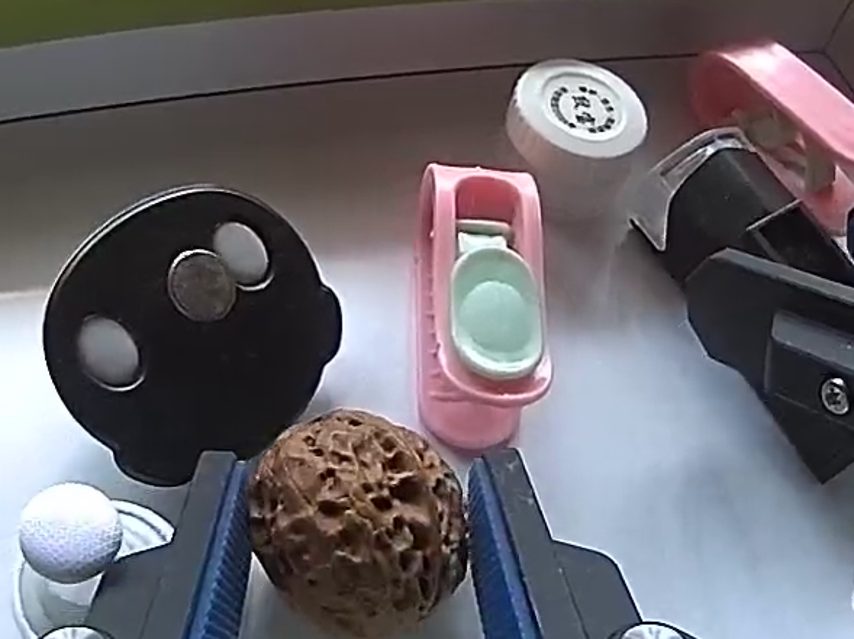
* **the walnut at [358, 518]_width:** 2.7 centimeters
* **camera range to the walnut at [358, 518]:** 10.3 centimeters
